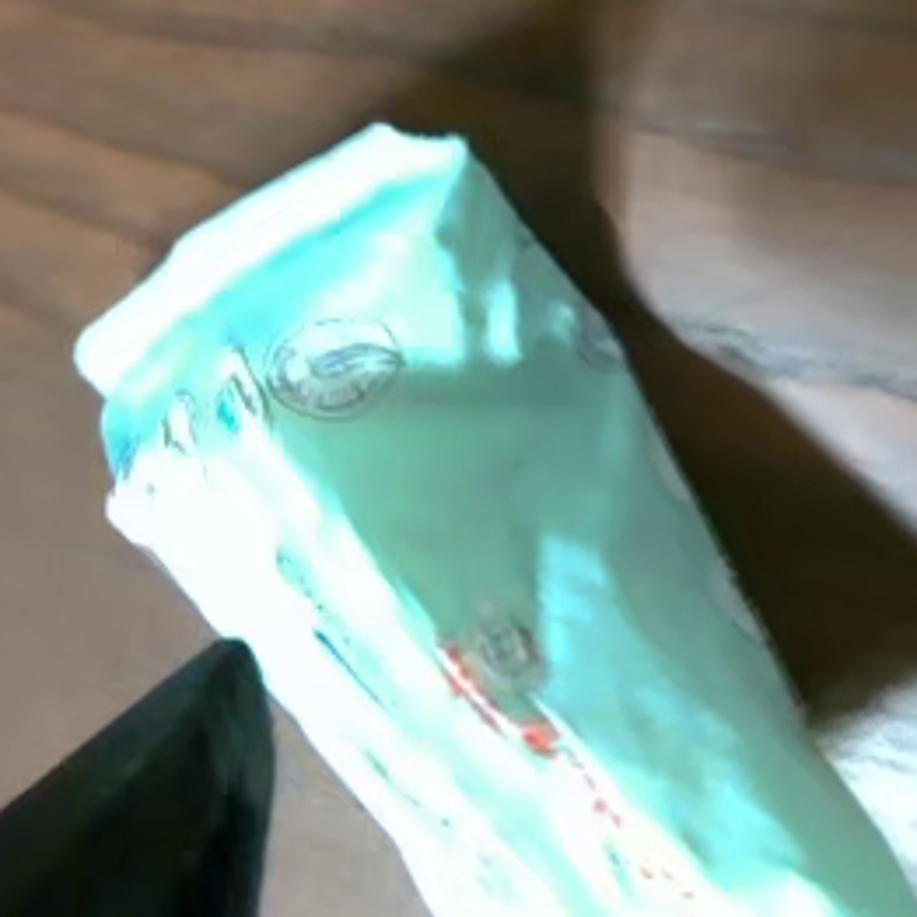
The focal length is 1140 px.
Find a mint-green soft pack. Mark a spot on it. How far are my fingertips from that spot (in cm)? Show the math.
Where the fingertips would meet: at (606, 717), depth: about 9.5 cm
Mint-green soft pack: at (404, 498), depth: about 11.9 cm
Forward = object depth - fingertip depth = 11.9 - 9.5 = 2.4 cm
Right of the fingertips: about -2.1 cm
Down from the fingertips: about -1.4 cm
Straight-line distance = sqrt(forward^2 + right^2 + down^2) = sqrt(2.4^2 + (-2.1)^2 + (-1.4)^2) = 3.5 cm
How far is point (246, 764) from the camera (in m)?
0.091
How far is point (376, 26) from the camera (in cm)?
15.2
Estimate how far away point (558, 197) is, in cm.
14.8
